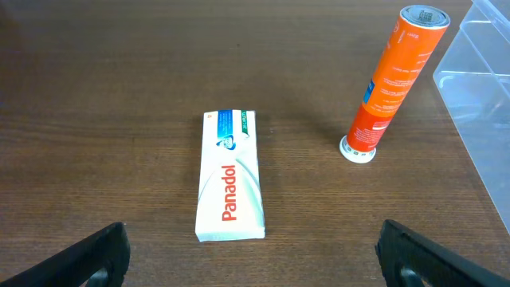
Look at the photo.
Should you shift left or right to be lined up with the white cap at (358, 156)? right
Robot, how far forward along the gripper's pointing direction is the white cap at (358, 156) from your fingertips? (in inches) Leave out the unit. 5.9
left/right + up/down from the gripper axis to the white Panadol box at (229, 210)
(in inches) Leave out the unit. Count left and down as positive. (0.8, 2.3)
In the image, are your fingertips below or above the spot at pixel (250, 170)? below
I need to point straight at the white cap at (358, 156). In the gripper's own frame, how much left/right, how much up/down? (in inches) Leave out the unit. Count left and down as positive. (-3.9, 1.9)
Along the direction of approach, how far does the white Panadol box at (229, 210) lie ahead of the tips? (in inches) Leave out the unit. 3.3
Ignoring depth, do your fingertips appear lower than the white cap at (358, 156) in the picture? yes
